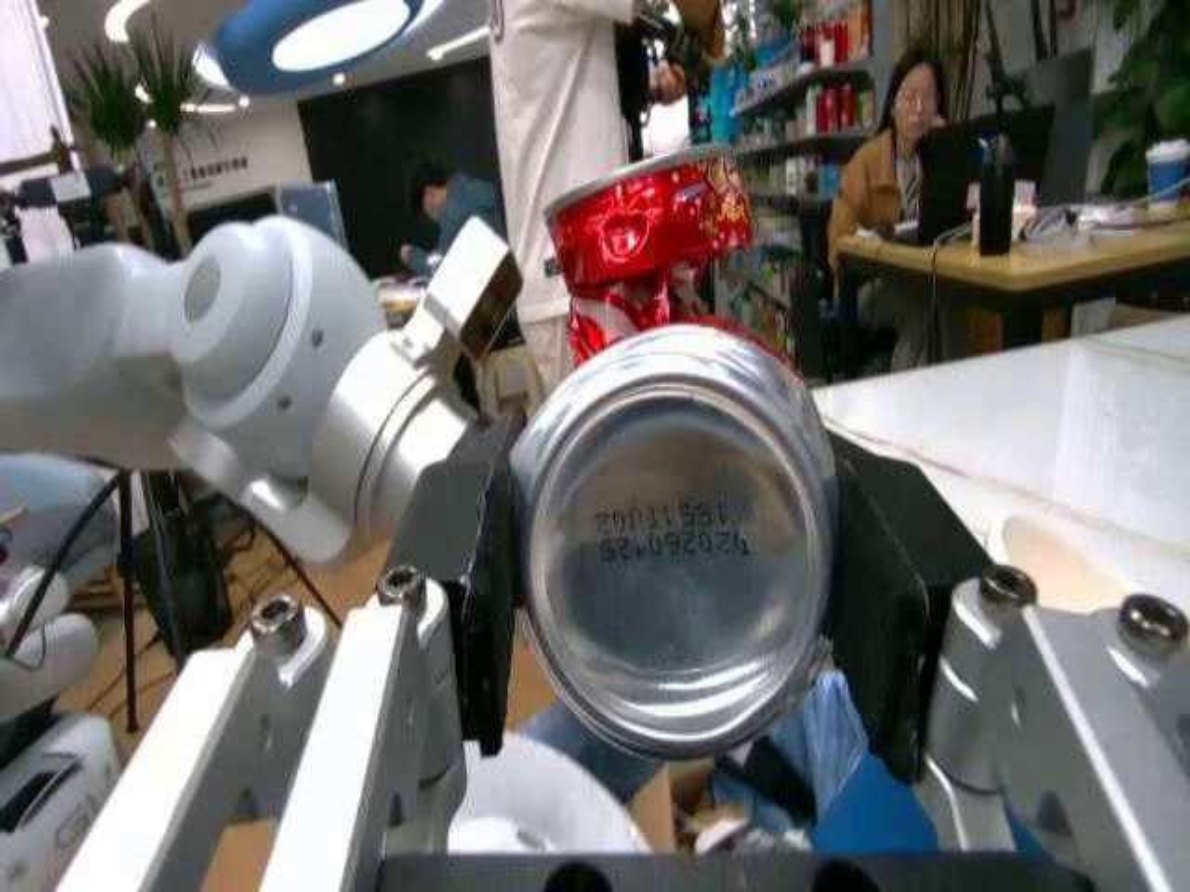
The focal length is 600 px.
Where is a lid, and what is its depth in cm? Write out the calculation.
Pixel: (675, 469)
Edges: (523, 557), (832, 526)
Size in pixels = √((832 − 523)² + (557 − 526)²) = 311 px
Actual size ≈ 5.6 cm
Distance from the camera = focal length × actual size ÷ size in pixels = 600 × 5.6 ÷ 311 = 10.8 cm
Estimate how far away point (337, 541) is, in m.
0.264
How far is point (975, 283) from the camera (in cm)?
139.4
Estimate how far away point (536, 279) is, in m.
1.258
